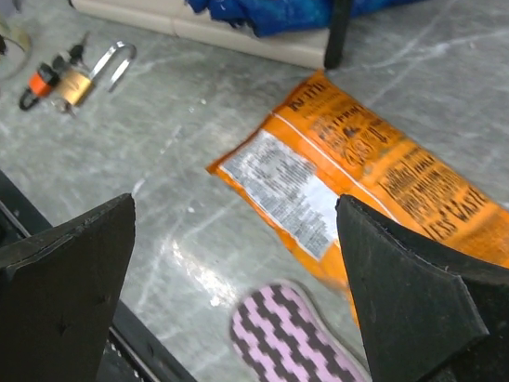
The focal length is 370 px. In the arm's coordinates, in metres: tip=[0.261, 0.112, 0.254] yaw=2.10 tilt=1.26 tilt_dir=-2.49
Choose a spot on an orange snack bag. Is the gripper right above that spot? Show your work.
Orange snack bag: at (321, 147)
Where the gripper would land: (323, 254)
Offset right in the image ≈ 0.003 m
Offset up in the image ≈ 0.106 m
Image right, in the arm's axes = (cos(yaw), sin(yaw)) = (cos(2.10), sin(2.10)) = (-0.505, 0.863)
Image up, in the arm's axes = (-sin(yaw), cos(yaw)) = (-0.863, -0.505)
Move = offset right × image right + offset up × image up = 0.003 × (-0.505, 0.863) + 0.106 × (-0.863, -0.505) = (-0.093, -0.051) m
Goal = tip + move = (0.261, 0.112) + (-0.093, -0.051) = (0.168, 0.061) m
Length of the move = √((-0.093)² + (-0.051)²) = 0.106 m
Lined up (within 0.02 m)? 0.106 ≥ 0.02, so no
